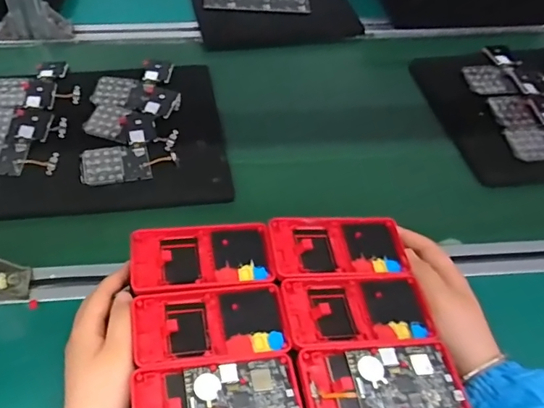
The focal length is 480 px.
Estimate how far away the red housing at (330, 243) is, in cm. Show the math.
Endpoints: (271, 248), (402, 244)
Real size ≈ 11.7 cm
Apparent size = √((402 - 271)² + (248 - 244)²) = 131 px
Distance from the camera = focal length × real size / apparent size = 480 × 11.7 / 131 = 42.9 cm
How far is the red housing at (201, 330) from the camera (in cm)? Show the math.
Endpoints: (132, 332), (282, 314)
Real size ≈ 12.1 cm
Apparent size = √((282 - 132)² + (332 - 314)²) = 151 px
Distance from the camera = focal length × real size / apparent size = 480 × 12.1 / 151 = 38.5 cm
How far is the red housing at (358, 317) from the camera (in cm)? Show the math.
Endpoints: (285, 315), (426, 306)
Real size ≈ 11.7 cm
Apparent size = √((426 - 285)² + (315 - 306)²) = 141 px
Distance from the camera = focal length × real size / apparent size = 480 × 11.7 / 141 = 39.8 cm
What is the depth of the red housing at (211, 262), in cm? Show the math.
Endpoints: (129, 263), (270, 250)
Real size ≈ 12.3 cm
Apparent size = √((270 - 129)² + (263 - 250)²) = 142 px
Distance from the camera = focal length × real size / apparent size = 480 × 12.3 / 142 = 41.6 cm
